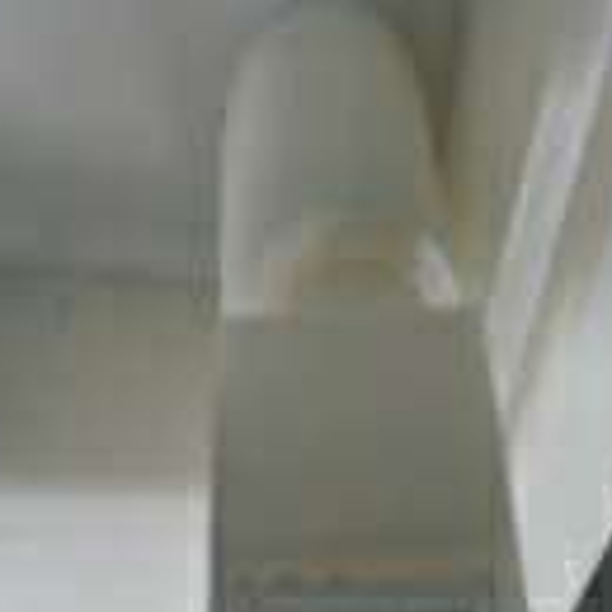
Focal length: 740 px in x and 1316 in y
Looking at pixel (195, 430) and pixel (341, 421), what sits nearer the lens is pixel (341, 421).
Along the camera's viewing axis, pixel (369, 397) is 0.08 m out.
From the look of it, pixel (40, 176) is 0.12 m from the camera.
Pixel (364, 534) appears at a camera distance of 0.08 m.
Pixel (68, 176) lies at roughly 0.12 m from the camera.
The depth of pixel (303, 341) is 0.08 m.
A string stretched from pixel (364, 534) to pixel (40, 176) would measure 0.07 m.
